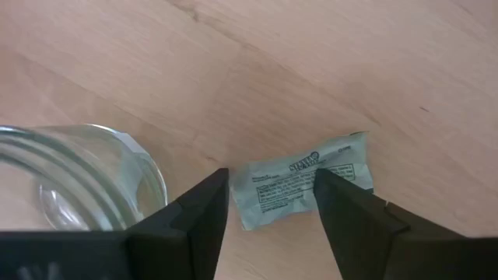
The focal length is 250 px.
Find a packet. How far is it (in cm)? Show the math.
Location: (305, 187)
Opposite edges: (234, 201), (367, 159)
Span in pixels = √((367 − 234)² + (201 − 159)²) = 139 px
Physical span ≈ 5.4 cm
Distance = focal length × physical span ÷ span in pixels = 250 × 5.4 ÷ 139 = 9.7 cm
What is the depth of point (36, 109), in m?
0.097
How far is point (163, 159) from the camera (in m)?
0.101
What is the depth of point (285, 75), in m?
0.094
